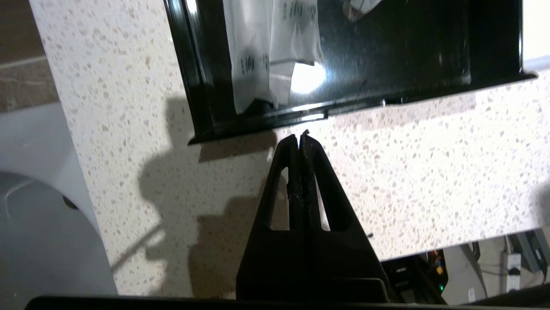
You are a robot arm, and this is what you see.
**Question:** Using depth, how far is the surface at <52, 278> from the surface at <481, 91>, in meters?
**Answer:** 1.118

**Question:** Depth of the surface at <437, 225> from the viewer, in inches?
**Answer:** 9.0

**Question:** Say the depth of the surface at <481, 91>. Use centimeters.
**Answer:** 21.4

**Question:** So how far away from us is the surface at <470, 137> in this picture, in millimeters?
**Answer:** 218

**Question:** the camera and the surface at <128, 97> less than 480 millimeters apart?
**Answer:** Yes

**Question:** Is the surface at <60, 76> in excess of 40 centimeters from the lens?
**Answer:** No

